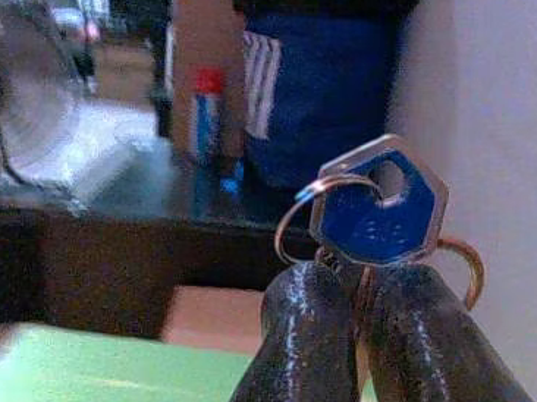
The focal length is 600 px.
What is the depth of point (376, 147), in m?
0.106
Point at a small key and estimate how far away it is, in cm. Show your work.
Pixel: (374, 229)
Edge pixels: (368, 264), (393, 135)
Span in the image = √((393 − 368)² + (264 − 135)²) = 131 px
True span ≈ 2.4 cm
Distance = focal length × true span ÷ span in the image = 600 × 2.4 ÷ 131 = 11.0 cm
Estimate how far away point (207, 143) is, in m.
1.177
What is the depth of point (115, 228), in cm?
86.6
